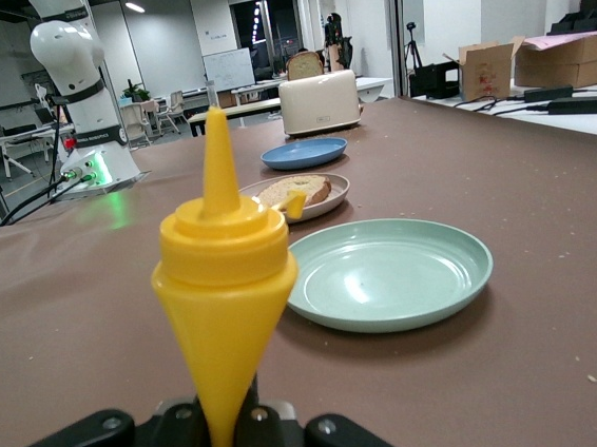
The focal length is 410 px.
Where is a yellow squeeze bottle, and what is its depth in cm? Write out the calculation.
Location: (225, 273)
Opposite edges: (152, 277), (278, 316)
Size in the image = √((278 − 152)² + (316 − 277)²) = 132 px
Real size ≈ 3.5 cm
Depth = focal length × real size / size in the image = 410 × 3.5 / 132 = 10.9 cm
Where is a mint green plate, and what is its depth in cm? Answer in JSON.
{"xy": [391, 275], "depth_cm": 39.6}
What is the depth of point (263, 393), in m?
0.291
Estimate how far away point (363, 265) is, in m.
0.424
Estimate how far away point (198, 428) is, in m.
0.113
